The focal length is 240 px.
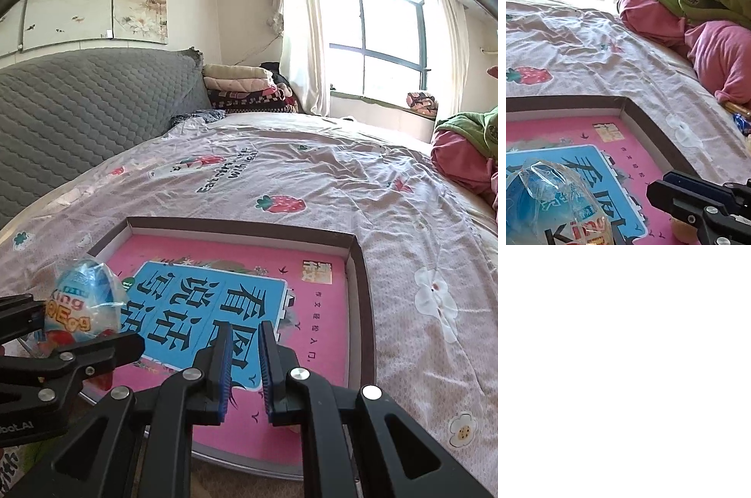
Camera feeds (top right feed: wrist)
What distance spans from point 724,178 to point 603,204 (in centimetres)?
20.6

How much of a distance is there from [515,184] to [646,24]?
0.887 meters

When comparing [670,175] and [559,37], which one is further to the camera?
[559,37]

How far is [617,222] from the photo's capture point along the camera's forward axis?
0.619 feet

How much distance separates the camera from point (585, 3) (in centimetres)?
117.0

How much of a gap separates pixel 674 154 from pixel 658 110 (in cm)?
14.5

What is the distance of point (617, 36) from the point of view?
2.237 ft

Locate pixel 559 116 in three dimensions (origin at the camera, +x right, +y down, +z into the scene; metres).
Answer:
(-0.079, -0.008, 0.273)

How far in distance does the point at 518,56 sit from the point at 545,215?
37.4 cm

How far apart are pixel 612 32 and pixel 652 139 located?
0.486 metres

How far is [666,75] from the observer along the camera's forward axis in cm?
54.4

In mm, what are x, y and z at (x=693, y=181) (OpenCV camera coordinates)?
(46, 38, 160)

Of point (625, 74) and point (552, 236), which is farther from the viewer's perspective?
point (625, 74)

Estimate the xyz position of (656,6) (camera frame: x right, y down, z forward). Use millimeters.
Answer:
(133, -444, 858)

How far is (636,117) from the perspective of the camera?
0.308m

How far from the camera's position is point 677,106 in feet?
1.490

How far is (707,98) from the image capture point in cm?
60.7

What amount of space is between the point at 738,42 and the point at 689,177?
0.580 metres

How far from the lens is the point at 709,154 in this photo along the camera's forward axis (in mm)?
366

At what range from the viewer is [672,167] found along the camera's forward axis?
26.1 cm

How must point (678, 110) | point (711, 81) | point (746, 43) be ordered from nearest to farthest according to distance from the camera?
point (678, 110) < point (746, 43) < point (711, 81)

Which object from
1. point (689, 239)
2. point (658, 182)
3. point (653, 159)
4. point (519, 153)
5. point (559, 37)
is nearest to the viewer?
point (658, 182)

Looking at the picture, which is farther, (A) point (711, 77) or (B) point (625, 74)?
(A) point (711, 77)
